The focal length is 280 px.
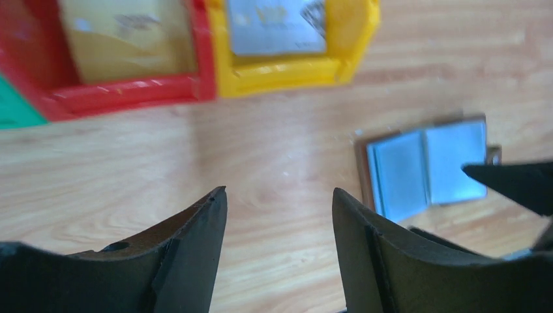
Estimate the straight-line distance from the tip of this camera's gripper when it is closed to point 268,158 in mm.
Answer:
132

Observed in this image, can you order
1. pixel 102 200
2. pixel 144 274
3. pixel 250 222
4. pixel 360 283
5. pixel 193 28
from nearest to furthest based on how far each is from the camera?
pixel 144 274, pixel 360 283, pixel 193 28, pixel 102 200, pixel 250 222

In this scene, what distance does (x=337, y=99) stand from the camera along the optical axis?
0.289m

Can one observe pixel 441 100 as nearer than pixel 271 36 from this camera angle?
No

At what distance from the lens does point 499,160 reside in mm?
301

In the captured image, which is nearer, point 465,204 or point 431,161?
point 431,161

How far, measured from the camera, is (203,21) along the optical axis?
171 millimetres

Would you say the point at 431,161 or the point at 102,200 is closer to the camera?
the point at 102,200

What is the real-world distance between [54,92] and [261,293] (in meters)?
0.257

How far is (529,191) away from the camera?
23.8 cm

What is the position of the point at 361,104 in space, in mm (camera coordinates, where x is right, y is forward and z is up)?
(84, 297, 58)

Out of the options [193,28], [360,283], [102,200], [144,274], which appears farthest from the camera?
[102,200]

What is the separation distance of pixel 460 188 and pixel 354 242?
0.932ft

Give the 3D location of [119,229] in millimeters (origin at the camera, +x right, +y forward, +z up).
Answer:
(-146, 253, -63)

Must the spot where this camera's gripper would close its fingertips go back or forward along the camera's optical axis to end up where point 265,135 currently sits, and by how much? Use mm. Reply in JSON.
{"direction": "forward", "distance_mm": 125}

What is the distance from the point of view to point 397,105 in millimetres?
309

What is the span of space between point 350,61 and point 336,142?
9.0 centimetres

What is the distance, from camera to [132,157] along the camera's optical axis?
0.246 metres

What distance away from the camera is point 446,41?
12.31 inches

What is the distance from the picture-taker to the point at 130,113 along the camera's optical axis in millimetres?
239

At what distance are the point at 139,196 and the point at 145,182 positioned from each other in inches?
0.56

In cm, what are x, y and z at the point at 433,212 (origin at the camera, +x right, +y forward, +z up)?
(19.0, 34.9, -6.7)

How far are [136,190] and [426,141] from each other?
302mm

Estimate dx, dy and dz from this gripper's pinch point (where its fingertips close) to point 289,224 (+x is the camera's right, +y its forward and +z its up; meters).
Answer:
(0.009, 0.148, -0.051)

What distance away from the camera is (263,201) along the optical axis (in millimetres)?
285

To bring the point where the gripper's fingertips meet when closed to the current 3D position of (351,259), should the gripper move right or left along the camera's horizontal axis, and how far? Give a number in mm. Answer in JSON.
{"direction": "right", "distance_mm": 28}

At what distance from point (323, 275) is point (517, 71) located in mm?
347
